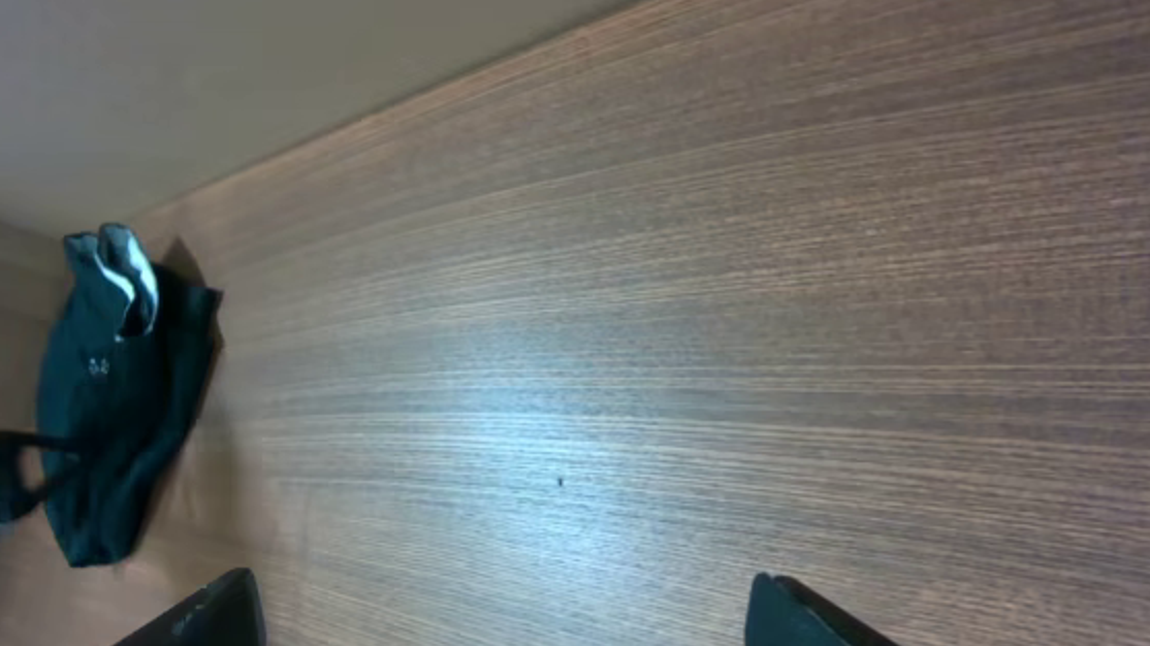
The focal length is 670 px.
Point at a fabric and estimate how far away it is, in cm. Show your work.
Location: (124, 368)
Opposite edges: (90, 564), (146, 258)
Apparent span = √((146 - 90)² + (564 - 258)²) = 311 px
Physical span ≈ 27.4 cm
Depth = focal length · physical span / apparent span = 670 · 27.4 / 311 = 59.0 cm
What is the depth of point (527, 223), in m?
0.380
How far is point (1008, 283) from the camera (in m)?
0.231
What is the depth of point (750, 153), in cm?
30.5
